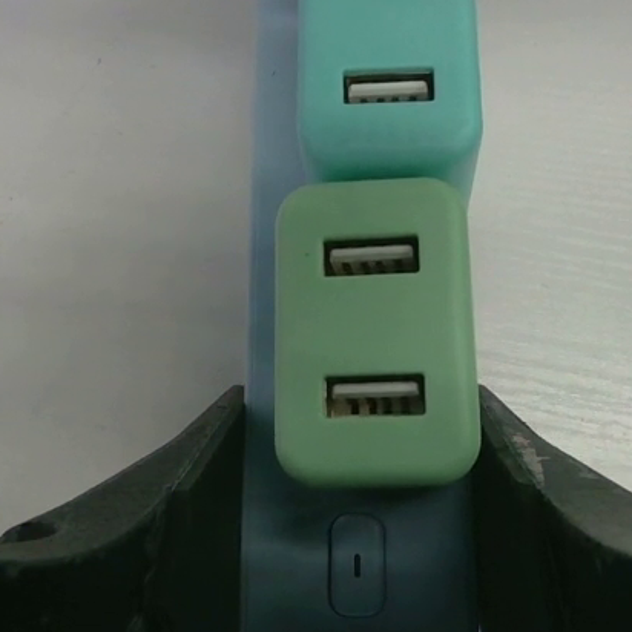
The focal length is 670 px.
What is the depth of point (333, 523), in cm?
10.8
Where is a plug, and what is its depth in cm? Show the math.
Pixel: (375, 368)
Opposite edges: (377, 180), (377, 487)
Apparent size = 487 − 180 = 307 px
True size ≈ 3.9 cm
Distance = focal length × true size / apparent size = 670 × 3.9 / 307 = 8.5 cm
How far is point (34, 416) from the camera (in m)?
0.17
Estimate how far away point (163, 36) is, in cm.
20.9
